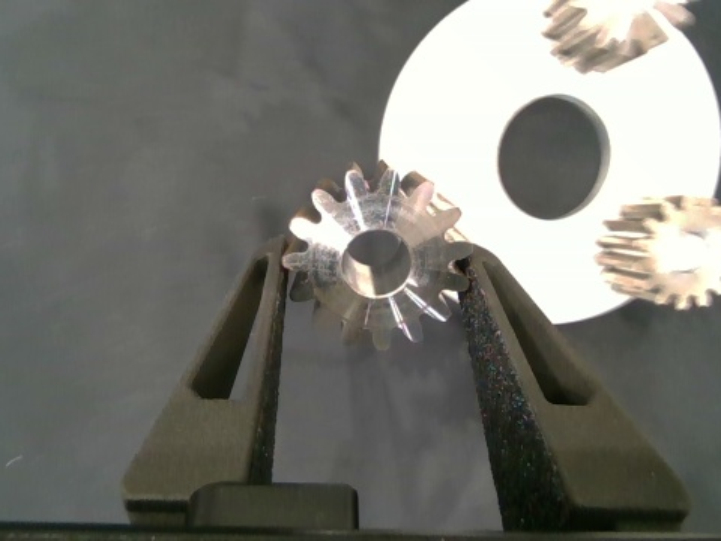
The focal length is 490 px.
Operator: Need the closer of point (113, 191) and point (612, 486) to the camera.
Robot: Between point (612, 486) and point (113, 191), the nearer to the camera turns out to be point (612, 486).
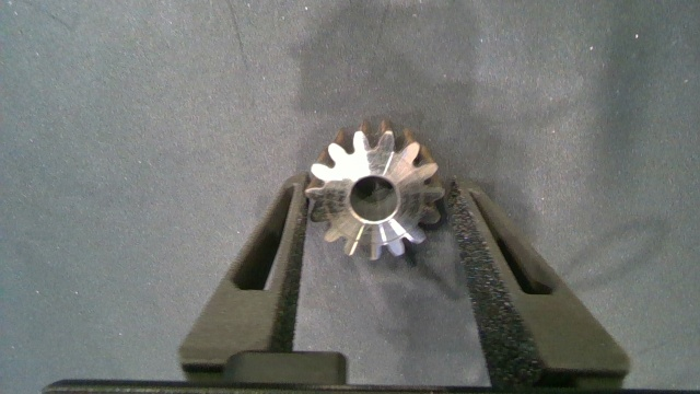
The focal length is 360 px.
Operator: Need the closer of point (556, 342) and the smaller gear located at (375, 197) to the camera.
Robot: Between the smaller gear located at (375, 197) and point (556, 342), the nearer to the camera turns out to be point (556, 342).
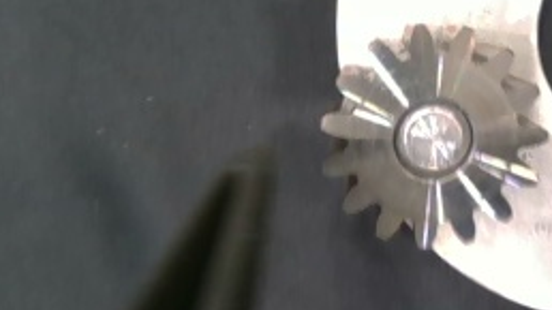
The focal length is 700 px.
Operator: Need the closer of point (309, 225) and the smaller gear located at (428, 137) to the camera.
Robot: Between the smaller gear located at (428, 137) and point (309, 225), the nearer to the camera turns out to be the smaller gear located at (428, 137).
